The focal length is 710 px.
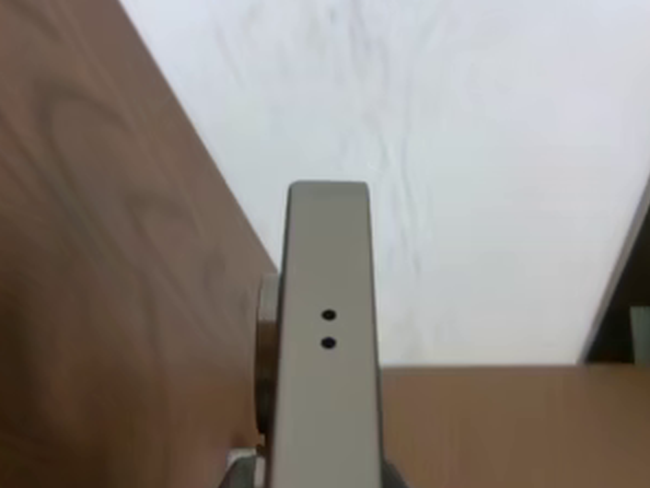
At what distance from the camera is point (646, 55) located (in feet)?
1.464

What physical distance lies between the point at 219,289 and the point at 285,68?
21.6cm

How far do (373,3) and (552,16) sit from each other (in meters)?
0.108

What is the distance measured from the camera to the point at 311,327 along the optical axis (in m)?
0.095

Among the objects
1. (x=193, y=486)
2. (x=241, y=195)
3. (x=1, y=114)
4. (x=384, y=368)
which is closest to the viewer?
(x=1, y=114)

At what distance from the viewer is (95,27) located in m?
0.413

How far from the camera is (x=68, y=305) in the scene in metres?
0.383

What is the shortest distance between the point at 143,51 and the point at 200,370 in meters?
0.250

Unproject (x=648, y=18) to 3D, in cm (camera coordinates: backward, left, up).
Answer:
(-41.8, -19.3, 13.4)

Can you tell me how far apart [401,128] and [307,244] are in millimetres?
448

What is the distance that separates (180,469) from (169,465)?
2.0 cm

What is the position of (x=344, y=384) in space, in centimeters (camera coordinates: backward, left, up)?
(-8.8, -0.2, -1.7)

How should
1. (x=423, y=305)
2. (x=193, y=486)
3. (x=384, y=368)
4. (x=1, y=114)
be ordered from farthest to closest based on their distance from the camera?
(x=384, y=368), (x=423, y=305), (x=193, y=486), (x=1, y=114)

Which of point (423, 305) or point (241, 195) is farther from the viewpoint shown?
point (423, 305)

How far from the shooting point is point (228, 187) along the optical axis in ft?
2.115

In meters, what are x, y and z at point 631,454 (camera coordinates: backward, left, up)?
(-0.917, -0.400, -0.274)

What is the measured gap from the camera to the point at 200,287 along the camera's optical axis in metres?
0.574

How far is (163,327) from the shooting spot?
1.643 feet

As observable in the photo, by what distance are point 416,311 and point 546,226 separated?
257 mm

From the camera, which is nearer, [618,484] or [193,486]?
[193,486]

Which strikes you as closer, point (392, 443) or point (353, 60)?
point (353, 60)

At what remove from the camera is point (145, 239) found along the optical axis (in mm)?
475

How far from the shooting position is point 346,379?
3.49 inches
